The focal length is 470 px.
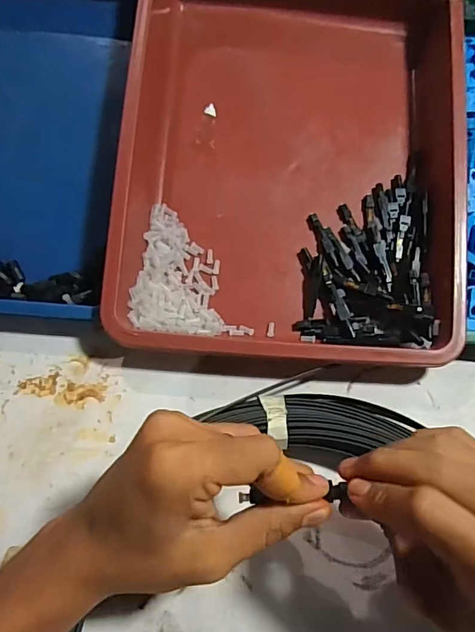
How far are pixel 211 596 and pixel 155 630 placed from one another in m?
0.035

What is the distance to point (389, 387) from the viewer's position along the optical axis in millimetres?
360

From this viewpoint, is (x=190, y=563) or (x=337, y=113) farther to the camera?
(x=337, y=113)

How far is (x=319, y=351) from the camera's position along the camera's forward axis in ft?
1.163

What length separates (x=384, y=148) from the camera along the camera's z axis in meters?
0.424

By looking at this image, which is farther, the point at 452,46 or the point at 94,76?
the point at 94,76

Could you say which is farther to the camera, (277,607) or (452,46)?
(452,46)

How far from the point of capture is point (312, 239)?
0.404 meters

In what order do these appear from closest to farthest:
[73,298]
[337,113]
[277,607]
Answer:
[277,607] < [73,298] < [337,113]

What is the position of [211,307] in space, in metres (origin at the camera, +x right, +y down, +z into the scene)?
(-0.021, -0.006, 0.390)

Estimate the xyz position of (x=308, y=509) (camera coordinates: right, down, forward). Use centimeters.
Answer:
(3.4, 9.2, 21.6)

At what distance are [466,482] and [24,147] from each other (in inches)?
16.95

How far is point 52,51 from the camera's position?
1.492ft

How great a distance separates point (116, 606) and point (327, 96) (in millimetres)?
432

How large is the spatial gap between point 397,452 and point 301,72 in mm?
364

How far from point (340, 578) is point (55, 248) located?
33.5 cm

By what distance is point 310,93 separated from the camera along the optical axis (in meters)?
0.436

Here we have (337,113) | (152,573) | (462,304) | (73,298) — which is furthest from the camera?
(337,113)

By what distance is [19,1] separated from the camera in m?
0.520

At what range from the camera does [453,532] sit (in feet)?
0.560

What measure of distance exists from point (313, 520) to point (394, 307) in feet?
0.672

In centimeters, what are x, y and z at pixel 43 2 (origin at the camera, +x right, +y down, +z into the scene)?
(-20.1, -32.7, 53.0)

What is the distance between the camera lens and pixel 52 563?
0.698ft
